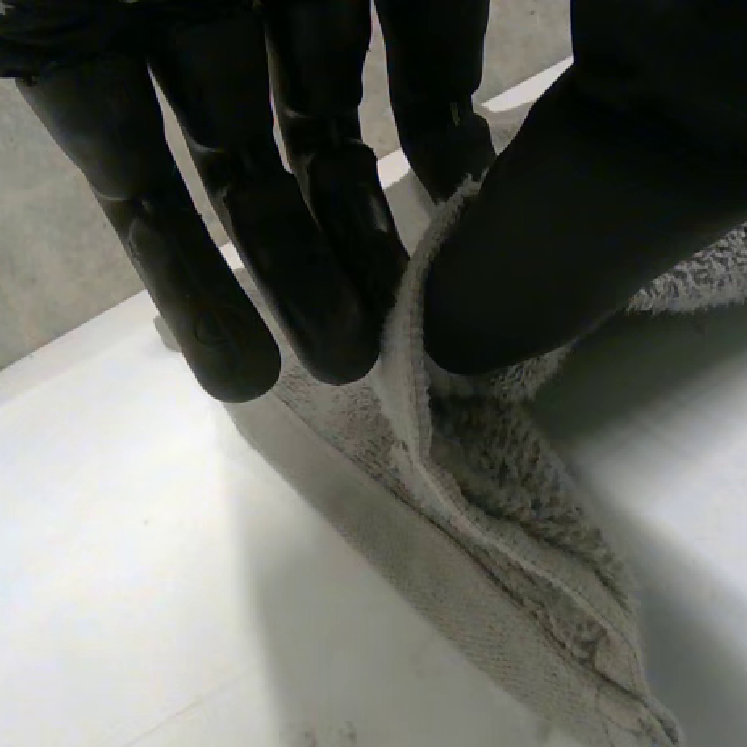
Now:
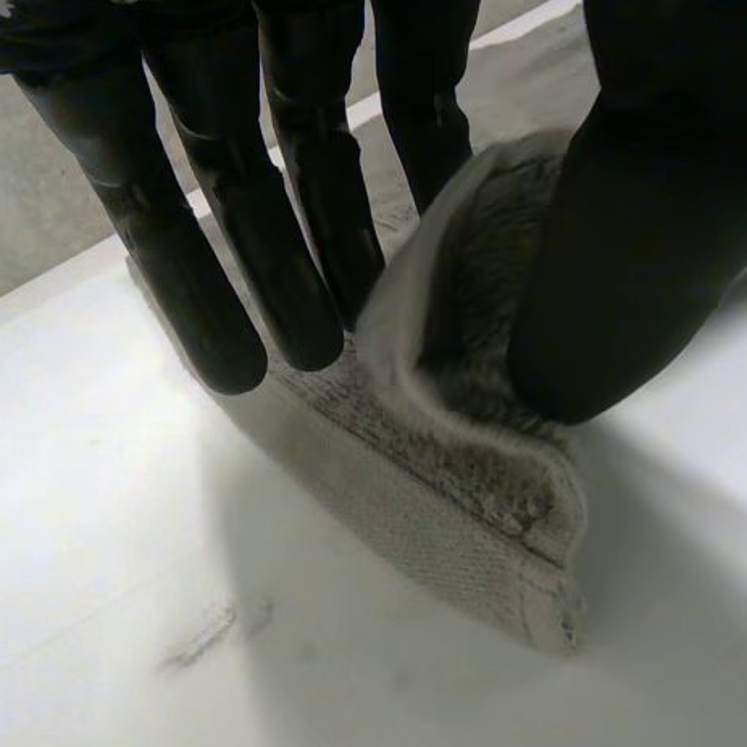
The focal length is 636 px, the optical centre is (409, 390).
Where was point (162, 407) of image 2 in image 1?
[216, 484]
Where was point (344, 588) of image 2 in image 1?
[433, 717]
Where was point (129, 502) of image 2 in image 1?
[190, 594]
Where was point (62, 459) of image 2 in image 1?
[115, 537]
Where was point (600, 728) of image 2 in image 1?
out of view
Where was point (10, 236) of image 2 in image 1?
[52, 288]
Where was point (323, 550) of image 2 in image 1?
[406, 670]
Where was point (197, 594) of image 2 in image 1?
[272, 712]
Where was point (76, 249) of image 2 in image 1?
[116, 299]
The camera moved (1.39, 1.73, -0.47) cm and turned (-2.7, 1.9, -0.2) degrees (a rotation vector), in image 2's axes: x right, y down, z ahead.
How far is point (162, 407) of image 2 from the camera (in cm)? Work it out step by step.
Same point in image 1: (216, 484)
Lens distortion: small
Without the rotation = (216, 484) rotated by (2.7, -1.9, 0.2) degrees = (194, 454)
Shift in y = 454 − 407 = 47 px
Pixels from centre = 454 − 390 = 64 px
Depth = (focal length × move down − pixels from centre × move ahead) / shift = (636 × 1.73 − 64 × (-0.47)) / 47 = (1100.28 − (-30.08)) / 47 = 1130.36 / 47 = 24.1 cm
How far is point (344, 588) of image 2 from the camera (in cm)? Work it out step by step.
Same point in image 1: (433, 717)
Lens distortion: small
Without the rotation = (433, 717) rotated by (2.7, -1.9, 0.2) degrees = (411, 680)
Shift in y = 680 − 588 = 92 px
Pixels from centre = 680 − 390 = 290 px
Depth = (focal length × move down − pixels from centre × move ahead) / shift = (636 × 1.73 − 290 × (-0.47)) / 92 = (1100.28 − (-136.3)) / 92 = 1236.58 / 92 = 13.4 cm
